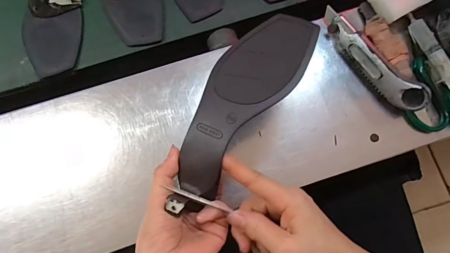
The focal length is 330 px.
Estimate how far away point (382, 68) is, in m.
0.386
